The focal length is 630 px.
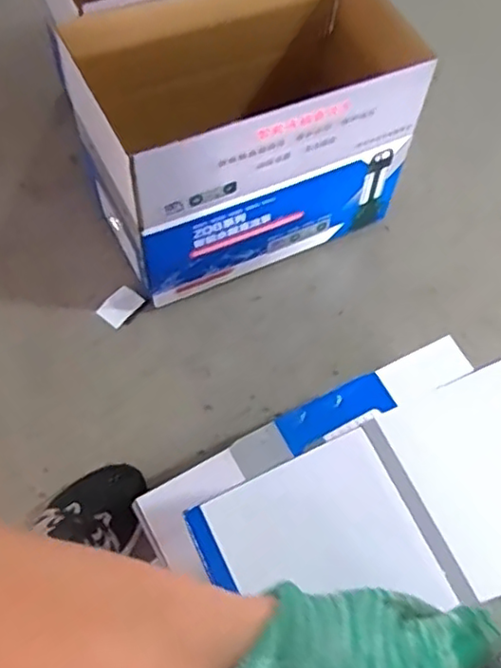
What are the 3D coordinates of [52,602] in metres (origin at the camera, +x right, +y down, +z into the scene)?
(-0.075, 0.102, 0.239)

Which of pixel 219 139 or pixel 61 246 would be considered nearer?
pixel 219 139

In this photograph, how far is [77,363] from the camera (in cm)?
86.3

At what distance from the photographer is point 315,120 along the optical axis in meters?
0.744

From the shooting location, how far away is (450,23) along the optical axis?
3.601 ft

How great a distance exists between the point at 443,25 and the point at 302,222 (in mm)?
499

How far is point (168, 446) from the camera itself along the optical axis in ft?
2.738

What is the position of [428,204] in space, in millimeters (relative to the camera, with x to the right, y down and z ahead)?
(284, -206, 1015)

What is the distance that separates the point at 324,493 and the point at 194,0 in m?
0.673

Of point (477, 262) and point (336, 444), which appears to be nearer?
point (336, 444)

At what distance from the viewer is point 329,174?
0.845m

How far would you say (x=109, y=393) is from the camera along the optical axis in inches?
33.36

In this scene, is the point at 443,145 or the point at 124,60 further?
the point at 443,145

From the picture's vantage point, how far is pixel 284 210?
852 millimetres

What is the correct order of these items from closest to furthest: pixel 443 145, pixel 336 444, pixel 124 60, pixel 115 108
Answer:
pixel 336 444 < pixel 124 60 < pixel 115 108 < pixel 443 145

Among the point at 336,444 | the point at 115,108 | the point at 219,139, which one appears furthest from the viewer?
the point at 115,108

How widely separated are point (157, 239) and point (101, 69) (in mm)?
241

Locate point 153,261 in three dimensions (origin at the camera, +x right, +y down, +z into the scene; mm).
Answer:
(-123, -91, 816)

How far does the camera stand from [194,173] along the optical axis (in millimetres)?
720

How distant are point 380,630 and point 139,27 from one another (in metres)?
0.764

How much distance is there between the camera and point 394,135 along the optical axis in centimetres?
83.2

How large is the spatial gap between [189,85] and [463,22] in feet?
1.666

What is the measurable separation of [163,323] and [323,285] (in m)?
0.245
